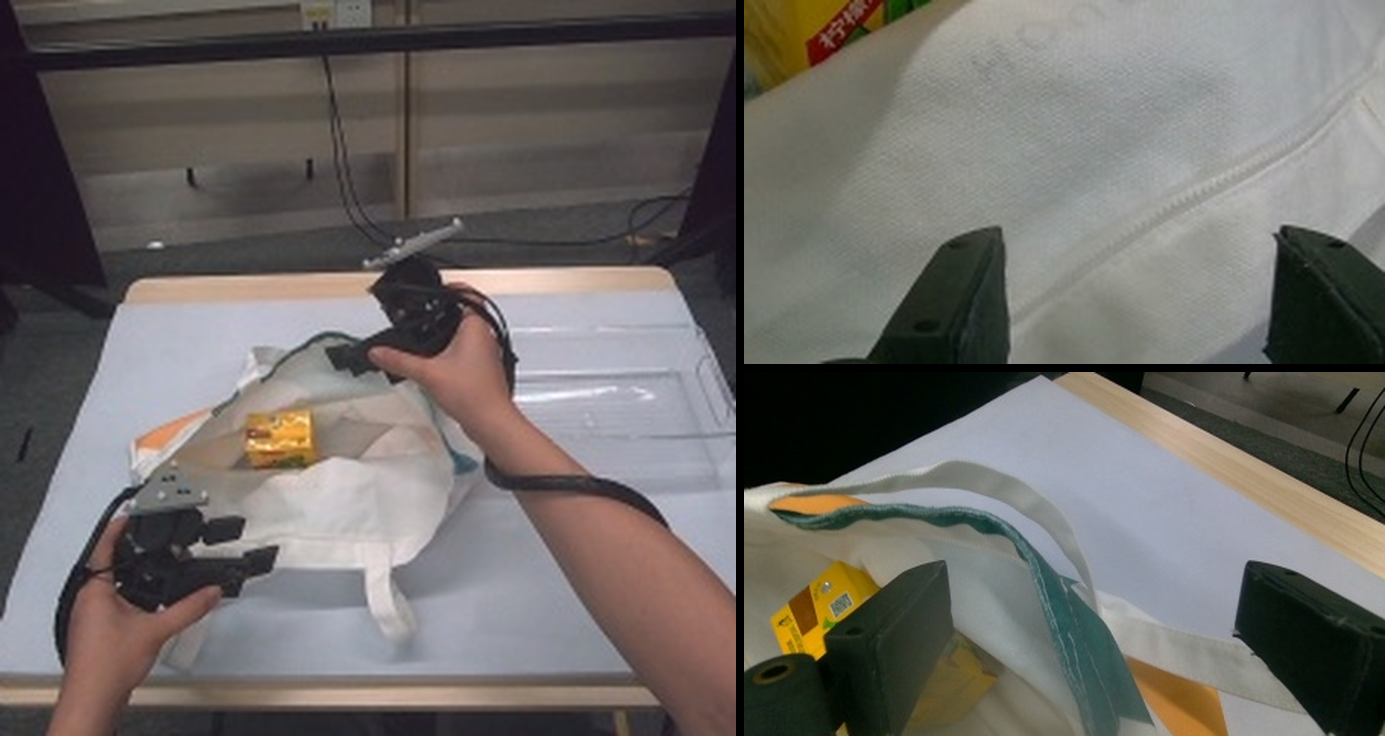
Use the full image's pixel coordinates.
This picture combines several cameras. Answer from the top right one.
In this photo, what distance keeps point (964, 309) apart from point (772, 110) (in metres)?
0.09

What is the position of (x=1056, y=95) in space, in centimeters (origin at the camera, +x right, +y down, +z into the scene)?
(-0.2, -1.9, 13.9)

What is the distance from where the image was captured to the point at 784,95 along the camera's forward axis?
0.14 metres

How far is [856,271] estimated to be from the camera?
0.12 metres

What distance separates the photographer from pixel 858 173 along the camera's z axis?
13.8 centimetres

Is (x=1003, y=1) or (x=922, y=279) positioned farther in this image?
(x=1003, y=1)

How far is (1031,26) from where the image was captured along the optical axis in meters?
0.14

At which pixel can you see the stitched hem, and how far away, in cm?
[1189,198], 14.1 cm

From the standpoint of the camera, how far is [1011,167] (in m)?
0.14

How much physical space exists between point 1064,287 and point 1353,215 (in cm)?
8.4

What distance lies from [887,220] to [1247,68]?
0.309ft

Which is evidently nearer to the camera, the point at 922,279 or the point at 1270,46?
the point at 922,279

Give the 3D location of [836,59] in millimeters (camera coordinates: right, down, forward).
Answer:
(-53, -28, 144)

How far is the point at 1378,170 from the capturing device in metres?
0.17

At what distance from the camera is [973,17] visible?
0.14 meters

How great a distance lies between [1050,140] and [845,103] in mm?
47

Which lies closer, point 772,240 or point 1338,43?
point 772,240

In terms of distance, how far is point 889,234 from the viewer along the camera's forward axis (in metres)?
0.13
